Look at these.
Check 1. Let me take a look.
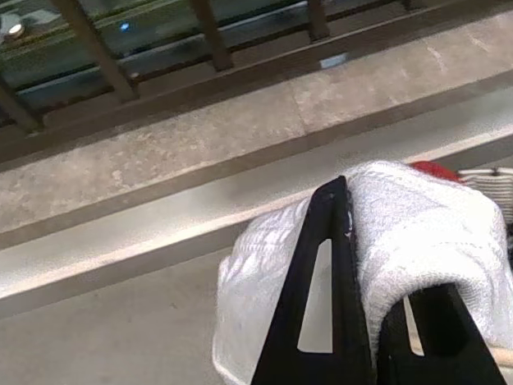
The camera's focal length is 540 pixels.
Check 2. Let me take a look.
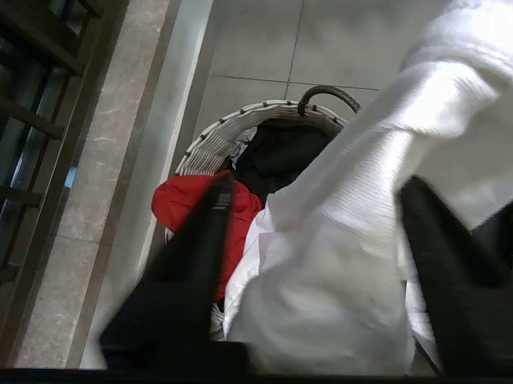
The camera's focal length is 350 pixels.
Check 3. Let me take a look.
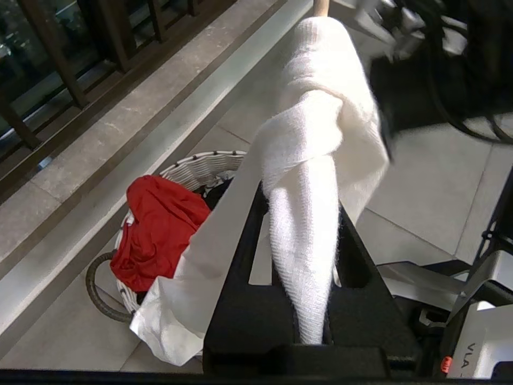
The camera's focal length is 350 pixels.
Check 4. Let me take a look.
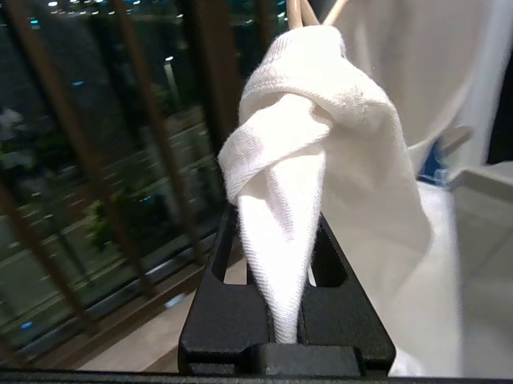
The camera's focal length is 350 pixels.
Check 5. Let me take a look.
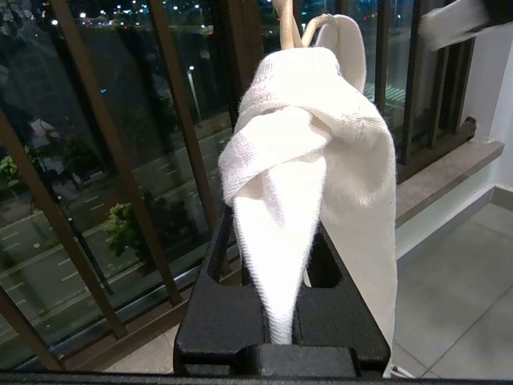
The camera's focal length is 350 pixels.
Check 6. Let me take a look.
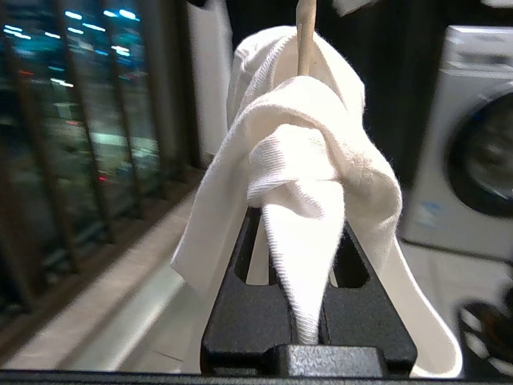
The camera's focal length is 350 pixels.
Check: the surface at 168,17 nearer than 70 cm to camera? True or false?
false
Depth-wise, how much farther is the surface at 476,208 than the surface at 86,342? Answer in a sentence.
Seen from the camera, the surface at 476,208 lies further off than the surface at 86,342 by about 55.2 cm.
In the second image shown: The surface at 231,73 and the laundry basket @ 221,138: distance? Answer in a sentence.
The actual distance between the surface at 231,73 and the laundry basket @ 221,138 is close to 42.3 cm.
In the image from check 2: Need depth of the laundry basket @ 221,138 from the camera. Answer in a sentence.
Relative to the camera, the laundry basket @ 221,138 sits at a depth of 64.2 cm.
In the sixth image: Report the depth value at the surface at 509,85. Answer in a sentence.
From the lens, the surface at 509,85 is about 113.1 cm away.
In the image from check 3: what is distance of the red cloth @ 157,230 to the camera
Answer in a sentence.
Looking through the camera, the red cloth @ 157,230 is about 60.2 cm away.
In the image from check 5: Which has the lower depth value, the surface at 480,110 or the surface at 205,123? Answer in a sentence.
Checking the surface at 480,110 against the surface at 205,123, the one with less depth is the surface at 205,123.
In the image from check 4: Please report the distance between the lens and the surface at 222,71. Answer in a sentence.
Measured from the camera, the surface at 222,71 is 65.0 cm away.
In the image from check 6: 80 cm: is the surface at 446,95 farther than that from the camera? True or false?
true
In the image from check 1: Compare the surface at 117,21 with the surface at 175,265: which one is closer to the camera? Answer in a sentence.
For the surface at 117,21 versus the surface at 175,265, closer to the camera is the surface at 117,21.
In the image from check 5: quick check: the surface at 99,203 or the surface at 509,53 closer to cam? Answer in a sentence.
The surface at 99,203 and the surface at 509,53 differ in depth, and the closer of them is the surface at 99,203.
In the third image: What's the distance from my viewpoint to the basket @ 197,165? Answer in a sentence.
Seen from the camera, the basket @ 197,165 lies at a depth of 72.7 cm.
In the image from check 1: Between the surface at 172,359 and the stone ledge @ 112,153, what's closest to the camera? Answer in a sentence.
In the comparison between the surface at 172,359 and the stone ledge @ 112,153, the closer to the camera is the stone ledge @ 112,153.
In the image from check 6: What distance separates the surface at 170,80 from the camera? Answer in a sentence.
The z-distance from the camera to the surface at 170,80 is 111.0 cm.
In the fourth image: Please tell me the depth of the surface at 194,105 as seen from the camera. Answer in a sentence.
From the look of it, the surface at 194,105 is 66.8 cm from the camera.
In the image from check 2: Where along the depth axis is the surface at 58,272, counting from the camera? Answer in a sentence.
The camera sees the surface at 58,272 at a depth of 67.0 cm.
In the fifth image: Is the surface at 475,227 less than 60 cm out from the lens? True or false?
false
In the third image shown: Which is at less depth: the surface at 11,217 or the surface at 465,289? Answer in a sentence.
For the surface at 11,217 versus the surface at 465,289, closer to the camera is the surface at 465,289.
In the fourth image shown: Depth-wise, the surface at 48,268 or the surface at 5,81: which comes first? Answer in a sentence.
Comparing the surface at 48,268 with the surface at 5,81, the nearer to the camera is the surface at 5,81.
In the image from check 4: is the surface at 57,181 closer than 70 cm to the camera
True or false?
true
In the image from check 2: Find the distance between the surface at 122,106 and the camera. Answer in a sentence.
The distance between the lens and the surface at 122,106 is 73.1 cm.
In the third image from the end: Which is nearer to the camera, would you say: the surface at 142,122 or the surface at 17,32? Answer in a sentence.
The surface at 142,122 and the surface at 17,32 differ in depth, and the closer of them is the surface at 17,32.
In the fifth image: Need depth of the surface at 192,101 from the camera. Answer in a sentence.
Along the camera's viewing axis, the surface at 192,101 is 63.1 cm out.
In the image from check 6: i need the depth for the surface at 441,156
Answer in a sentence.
The surface at 441,156 lies at roughly 125.0 cm from the camera.
